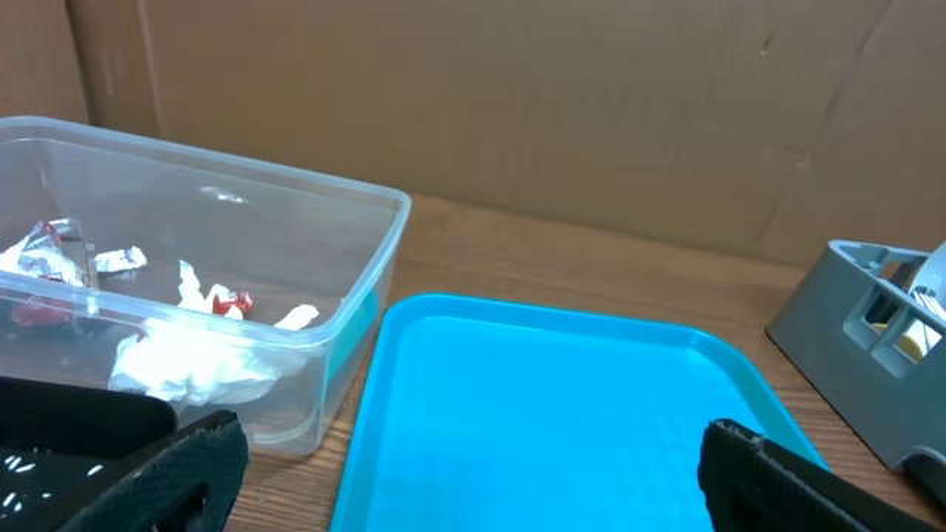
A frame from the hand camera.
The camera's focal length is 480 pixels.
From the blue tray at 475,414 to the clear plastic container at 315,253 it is 18.8 centimetres.
